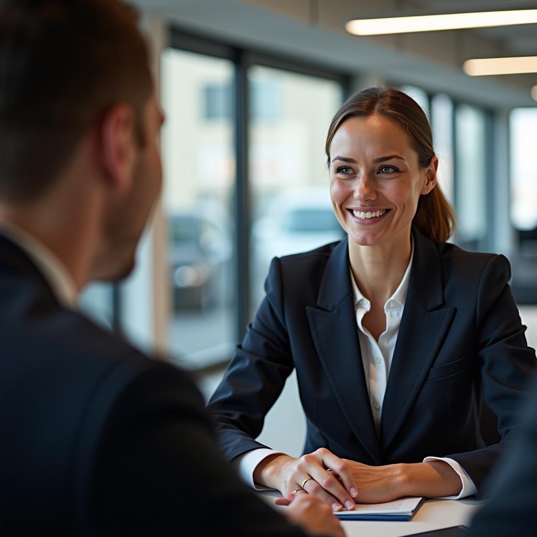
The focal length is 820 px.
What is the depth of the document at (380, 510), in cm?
160.7
